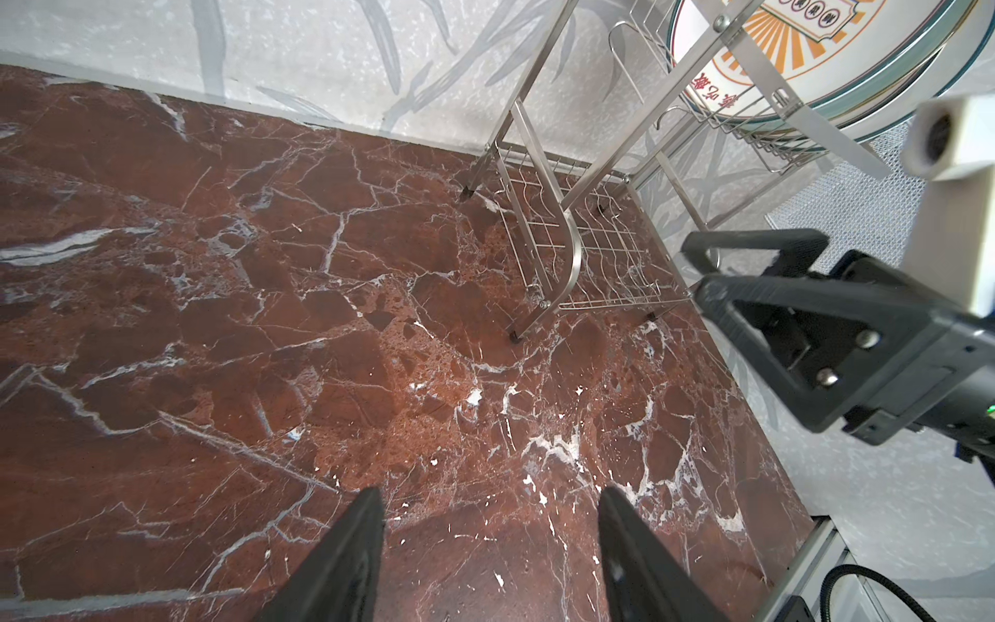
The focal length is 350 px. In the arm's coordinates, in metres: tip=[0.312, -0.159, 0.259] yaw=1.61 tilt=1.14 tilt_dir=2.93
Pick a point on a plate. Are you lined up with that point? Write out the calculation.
Plate: pixel (844, 48)
Where the gripper would land if lowered vertically: (345, 544)
Error right in the image ≈ 0.245 m
Error up in the image ≈ 0.301 m
Image right, in the arm's axes = (cos(yaw), sin(yaw)) = (cos(1.61), sin(1.61)) = (-0.039, 0.999)
Image up, in the arm's axes = (-sin(yaw), cos(yaw)) = (-0.999, -0.039)
Move = error right × image right + error up × image up = 0.245 × (-0.039, 0.999) + 0.301 × (-0.999, -0.039) = (-0.310, 0.233) m
Target = tip + move = (0.312, -0.159) + (-0.310, 0.233) = (0.002, 0.074) m
Length of the move = √((-0.310)² + 0.233²) = 0.388 m
Lined up (within 0.02 m)? 0.388 ≥ 0.02, so no
